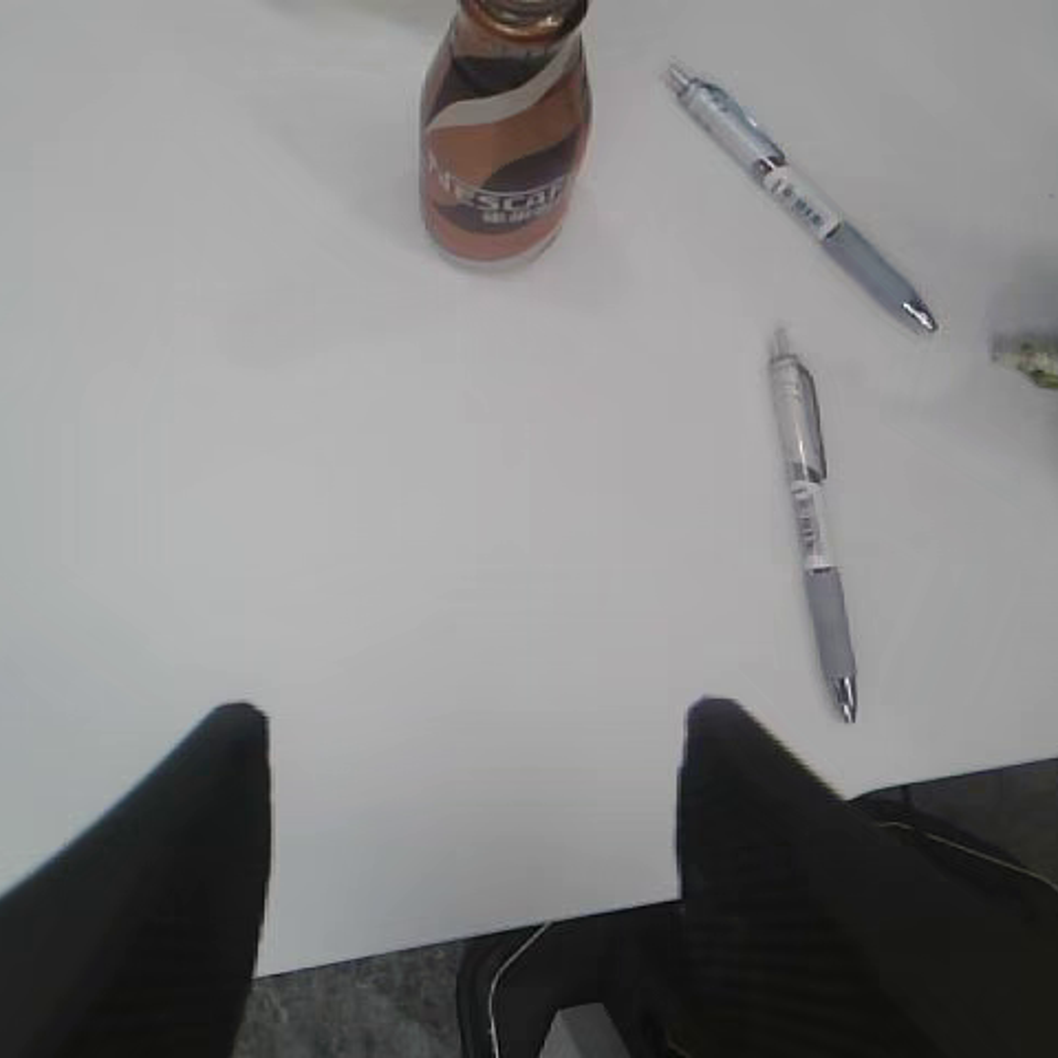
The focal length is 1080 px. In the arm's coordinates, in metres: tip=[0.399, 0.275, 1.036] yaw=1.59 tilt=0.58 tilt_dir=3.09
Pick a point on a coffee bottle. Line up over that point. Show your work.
Coffee bottle: pixel (508, 104)
Where the gripper would land: (429, 742)
Error right in the image ≈ 0.019 m
Error up in the image ≈ 0.188 m
Image right, in the arm's axes = (cos(yaw), sin(yaw)) = (cos(1.59), sin(1.59)) = (-0.019, 1.000)
Image up, in the arm's axes = (-sin(yaw), cos(yaw)) = (-1.000, -0.019)
Move = error right × image right + error up × image up = 0.019 × (-0.019, 1.000) + 0.188 × (-1.000, -0.019) = (-0.188, 0.015) m
Goal = tip + move = (0.399, 0.275) + (-0.188, 0.015) = (0.211, 0.290) m
Distance to move = √((-0.188)² + 0.015²) = 0.189 m
Lined up before the move (within 0.02 m)? 0.189 ≥ 0.02, so no
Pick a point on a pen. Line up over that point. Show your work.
Pen: pixel (704, 100)
Where the gripper would land: (429, 742)
Error right in the image ≈ 0.107 m
Error up in the image ≈ 0.254 m
Image right, in the arm's axes = (cos(yaw), sin(yaw)) = (cos(1.59), sin(1.59)) = (-0.019, 1.000)
Image up, in the arm's axes = (-sin(yaw), cos(yaw)) = (-1.000, -0.019)
Move = error right × image right + error up × image up = 0.107 × (-0.019, 1.000) + 0.254 × (-1.000, -0.019) = (-0.256, 0.102) m
Goal = tip + move = (0.399, 0.275) + (-0.256, 0.102) = (0.143, 0.377) m
Distance to move = √((-0.256)² + 0.102²) = 0.276 m
Lined up before the move (within 0.02 m)? 0.276 ≥ 0.02, so no
